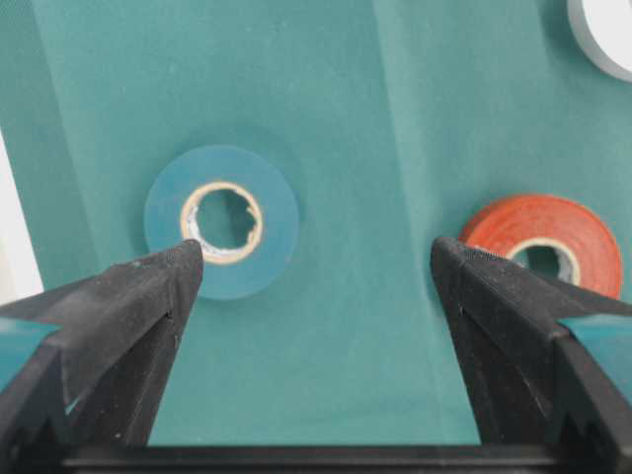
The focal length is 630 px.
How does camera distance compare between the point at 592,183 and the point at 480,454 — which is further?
the point at 592,183

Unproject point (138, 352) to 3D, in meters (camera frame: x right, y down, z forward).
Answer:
(-0.037, 0.027, 0.136)

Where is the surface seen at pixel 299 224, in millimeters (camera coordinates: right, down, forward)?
(-6, -1, 310)

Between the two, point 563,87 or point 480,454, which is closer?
point 480,454

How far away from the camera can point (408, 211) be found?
0.31 metres

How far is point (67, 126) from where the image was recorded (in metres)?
0.31

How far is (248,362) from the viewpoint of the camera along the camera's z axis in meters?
0.32

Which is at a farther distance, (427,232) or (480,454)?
(427,232)

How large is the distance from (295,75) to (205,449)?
0.25m

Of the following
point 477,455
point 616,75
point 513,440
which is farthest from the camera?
point 616,75

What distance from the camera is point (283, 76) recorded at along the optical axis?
30.3 centimetres

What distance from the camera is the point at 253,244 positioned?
29.5 cm

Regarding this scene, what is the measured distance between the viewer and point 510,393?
12.9 centimetres

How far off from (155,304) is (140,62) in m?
0.20

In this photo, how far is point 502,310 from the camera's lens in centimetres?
11.7

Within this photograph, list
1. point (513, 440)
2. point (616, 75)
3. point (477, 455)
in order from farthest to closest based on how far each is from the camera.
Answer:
point (616, 75) > point (513, 440) > point (477, 455)

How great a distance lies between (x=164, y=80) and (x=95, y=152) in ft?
0.16

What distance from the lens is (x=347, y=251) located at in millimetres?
311

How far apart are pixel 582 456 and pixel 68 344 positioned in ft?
0.25

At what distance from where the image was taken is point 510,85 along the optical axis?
0.30m

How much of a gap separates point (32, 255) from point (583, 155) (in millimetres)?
259

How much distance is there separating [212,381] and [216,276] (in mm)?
61

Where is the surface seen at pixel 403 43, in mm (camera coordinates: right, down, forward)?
(44, -87, 300)
